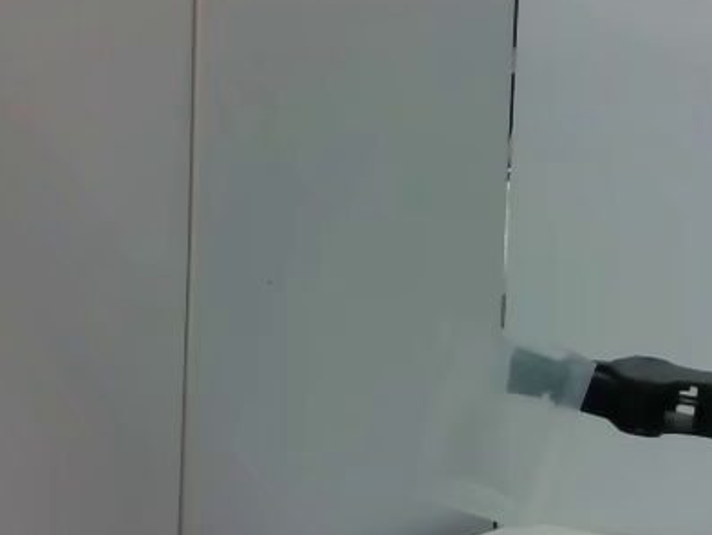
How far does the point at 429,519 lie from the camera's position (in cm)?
87.4

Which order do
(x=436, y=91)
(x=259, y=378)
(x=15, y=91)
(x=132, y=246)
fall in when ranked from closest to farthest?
(x=15, y=91)
(x=132, y=246)
(x=259, y=378)
(x=436, y=91)

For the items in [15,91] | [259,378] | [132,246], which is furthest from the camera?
[259,378]

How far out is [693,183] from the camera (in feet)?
2.836

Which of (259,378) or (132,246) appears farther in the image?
(259,378)

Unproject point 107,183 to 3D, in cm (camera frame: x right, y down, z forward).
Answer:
(-13.5, -4.6, 59.7)

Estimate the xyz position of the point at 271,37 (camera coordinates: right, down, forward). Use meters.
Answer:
(-0.053, -0.145, 0.700)

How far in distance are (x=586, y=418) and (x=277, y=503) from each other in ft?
1.033

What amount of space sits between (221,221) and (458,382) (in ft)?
1.019

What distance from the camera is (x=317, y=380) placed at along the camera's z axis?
0.752m

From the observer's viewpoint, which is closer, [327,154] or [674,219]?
[327,154]

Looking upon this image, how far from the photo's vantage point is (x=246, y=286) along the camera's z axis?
2.265 feet

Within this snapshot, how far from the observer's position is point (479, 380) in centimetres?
92.9

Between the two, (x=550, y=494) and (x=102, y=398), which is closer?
(x=102, y=398)

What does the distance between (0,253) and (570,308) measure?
52.2 cm

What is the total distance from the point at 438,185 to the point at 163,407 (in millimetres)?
323

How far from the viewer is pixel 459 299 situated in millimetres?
897

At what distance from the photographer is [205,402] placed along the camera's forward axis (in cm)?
66.4

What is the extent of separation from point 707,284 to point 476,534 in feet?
0.927

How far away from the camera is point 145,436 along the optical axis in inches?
24.59

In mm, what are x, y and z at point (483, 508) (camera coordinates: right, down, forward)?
(110, 208, 944)

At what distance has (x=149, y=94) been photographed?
0.619 meters
